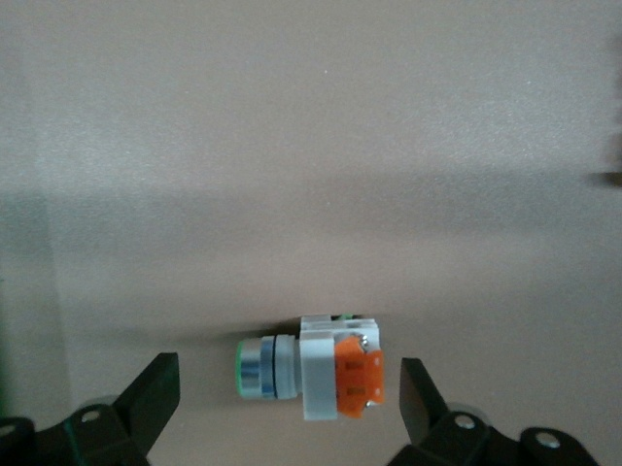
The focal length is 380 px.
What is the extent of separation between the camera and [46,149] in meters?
0.169

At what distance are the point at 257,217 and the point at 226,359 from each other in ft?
0.235

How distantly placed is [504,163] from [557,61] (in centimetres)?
4.8

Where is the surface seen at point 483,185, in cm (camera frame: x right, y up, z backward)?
(7.7, 2.3, -17.1)

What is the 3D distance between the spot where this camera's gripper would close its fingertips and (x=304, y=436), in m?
0.047

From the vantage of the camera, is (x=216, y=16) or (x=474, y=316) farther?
(x=474, y=316)

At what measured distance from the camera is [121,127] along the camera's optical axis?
6.59 inches

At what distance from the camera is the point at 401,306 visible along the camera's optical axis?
18.0 cm

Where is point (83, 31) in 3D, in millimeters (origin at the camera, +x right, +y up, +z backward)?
(-100, 89, -161)

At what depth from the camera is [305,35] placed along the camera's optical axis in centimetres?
16.2

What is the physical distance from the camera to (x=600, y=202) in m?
0.173

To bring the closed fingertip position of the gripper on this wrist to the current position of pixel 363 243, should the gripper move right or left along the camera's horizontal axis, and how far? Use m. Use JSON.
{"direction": "right", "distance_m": 0.033}

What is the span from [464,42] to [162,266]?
16.9 cm

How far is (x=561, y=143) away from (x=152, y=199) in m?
0.188

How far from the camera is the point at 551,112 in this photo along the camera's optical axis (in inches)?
6.57

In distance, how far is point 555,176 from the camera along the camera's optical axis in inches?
6.73

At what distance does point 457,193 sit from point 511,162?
0.028 metres

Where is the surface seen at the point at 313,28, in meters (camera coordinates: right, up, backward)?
(0.000, 0.090, -0.161)

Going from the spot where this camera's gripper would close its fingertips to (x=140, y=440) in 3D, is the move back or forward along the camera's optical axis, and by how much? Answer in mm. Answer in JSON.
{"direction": "back", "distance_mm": 46}

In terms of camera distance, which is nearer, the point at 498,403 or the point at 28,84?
the point at 28,84

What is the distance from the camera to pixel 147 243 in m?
0.175

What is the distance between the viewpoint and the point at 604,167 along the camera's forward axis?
17.0 centimetres

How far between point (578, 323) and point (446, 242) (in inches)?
3.07

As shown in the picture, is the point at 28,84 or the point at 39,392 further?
the point at 39,392

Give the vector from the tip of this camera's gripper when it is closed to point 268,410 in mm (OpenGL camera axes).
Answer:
(-12, -25, -24)
